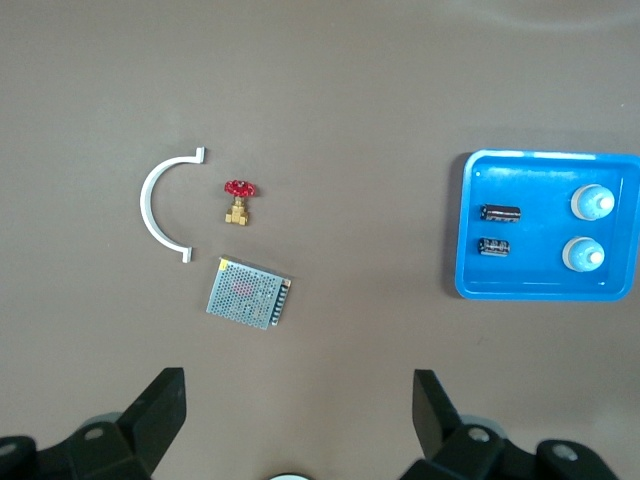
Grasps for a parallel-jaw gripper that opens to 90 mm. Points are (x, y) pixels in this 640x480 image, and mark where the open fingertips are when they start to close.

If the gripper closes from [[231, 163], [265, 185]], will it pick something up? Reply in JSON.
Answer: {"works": false, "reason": "misses"}

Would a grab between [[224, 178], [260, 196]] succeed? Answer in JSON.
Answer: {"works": true}

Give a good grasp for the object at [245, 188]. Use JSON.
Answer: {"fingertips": [[218, 183], [263, 196]]}

